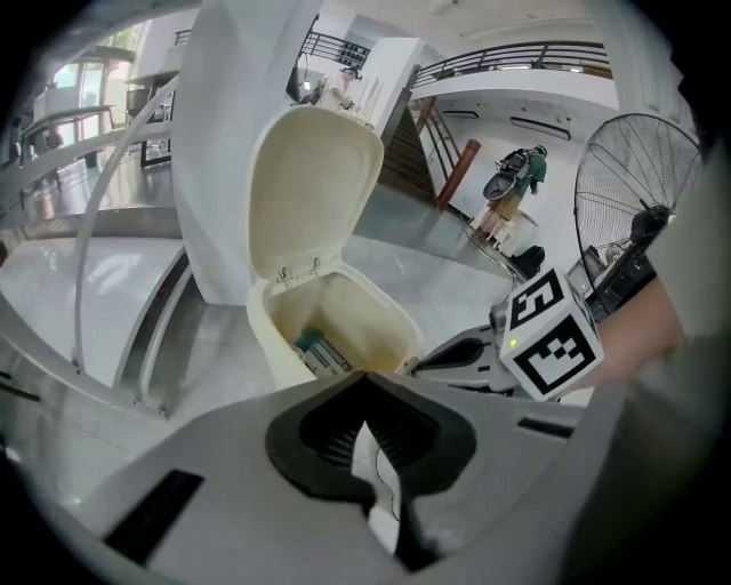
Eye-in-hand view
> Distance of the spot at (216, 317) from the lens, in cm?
52.6
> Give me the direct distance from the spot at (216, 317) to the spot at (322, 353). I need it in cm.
43.7
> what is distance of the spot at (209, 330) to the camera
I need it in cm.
48.4
